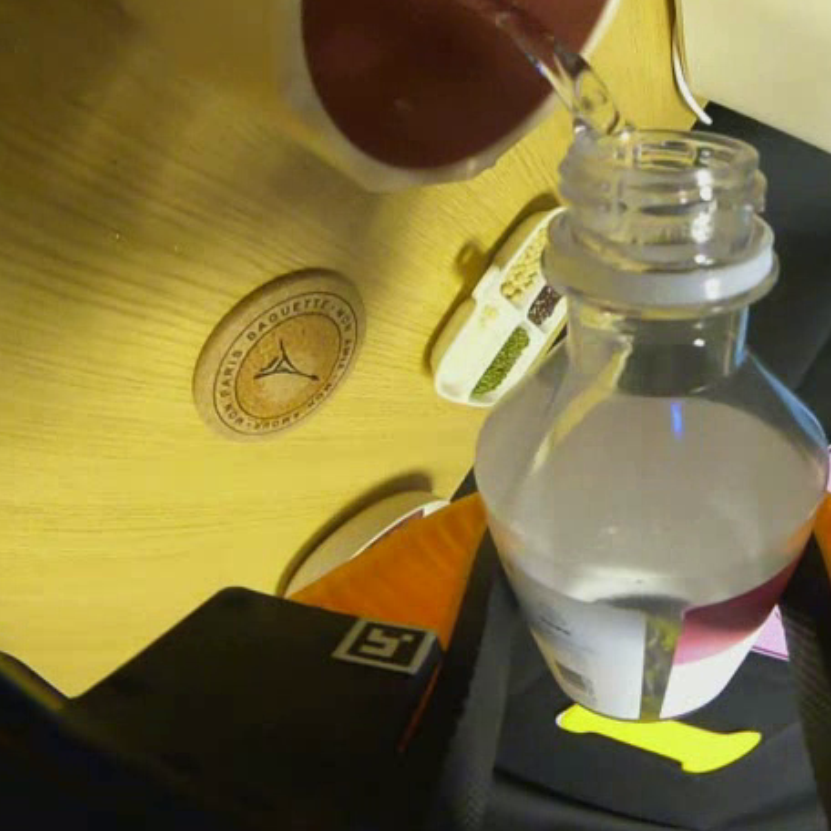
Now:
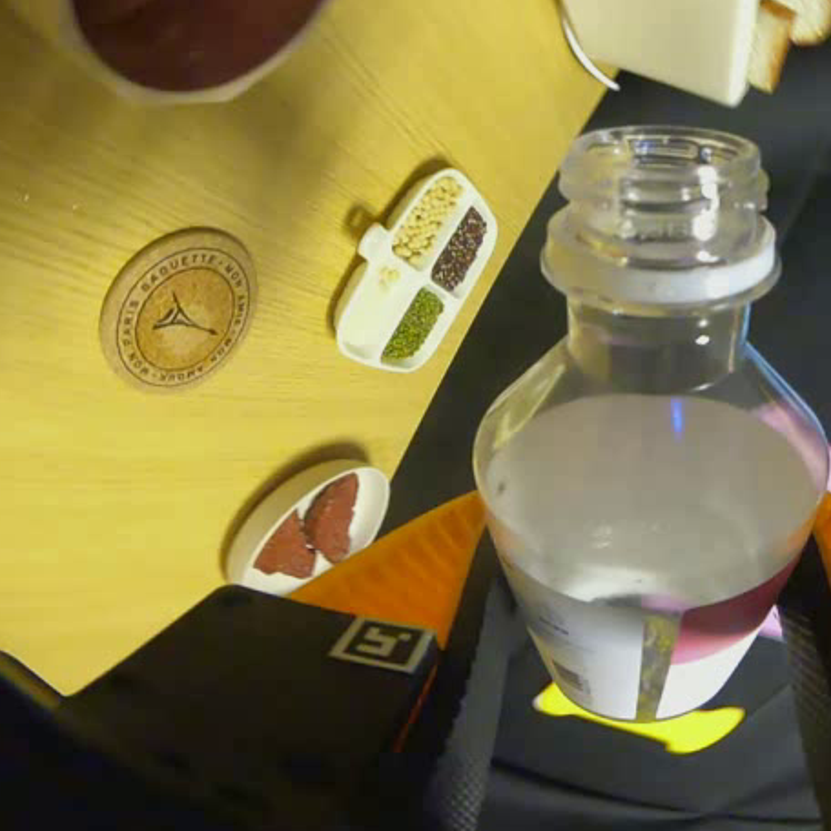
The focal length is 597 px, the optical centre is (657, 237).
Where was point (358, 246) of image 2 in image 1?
[469, 287]
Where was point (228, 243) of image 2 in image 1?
[342, 285]
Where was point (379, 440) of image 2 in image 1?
[448, 469]
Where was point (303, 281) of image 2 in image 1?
[407, 320]
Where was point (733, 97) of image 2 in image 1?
out of view
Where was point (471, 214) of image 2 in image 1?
hidden
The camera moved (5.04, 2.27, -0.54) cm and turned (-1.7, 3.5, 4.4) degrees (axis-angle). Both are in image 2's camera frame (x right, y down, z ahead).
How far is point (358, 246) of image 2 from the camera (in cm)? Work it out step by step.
Match in image 1: (469, 287)
Lens distortion: too large to triangulate
Depth by eye ≈ 31.3 cm
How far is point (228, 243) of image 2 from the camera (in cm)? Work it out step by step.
Match in image 1: (342, 285)
Lens distortion: too large to triangulate
Depth by eye ≈ 21.3 cm
